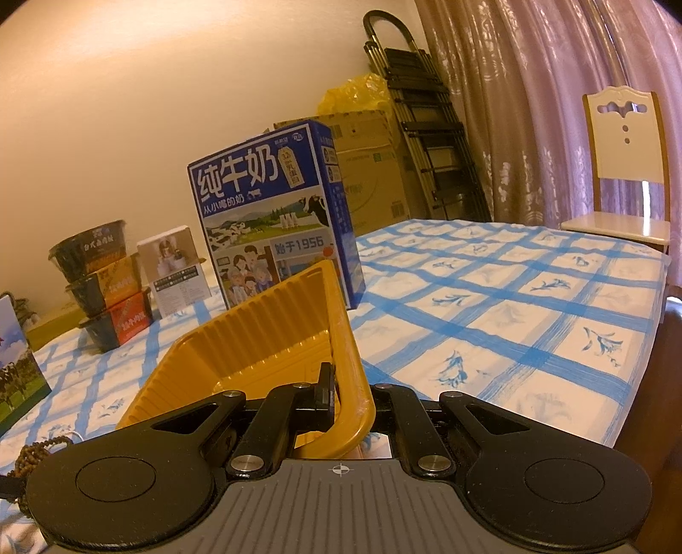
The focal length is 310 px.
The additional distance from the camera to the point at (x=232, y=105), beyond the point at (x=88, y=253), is 644 mm.
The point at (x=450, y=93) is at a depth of 1525 mm.
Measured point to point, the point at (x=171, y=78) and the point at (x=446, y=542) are 1537 mm apart.
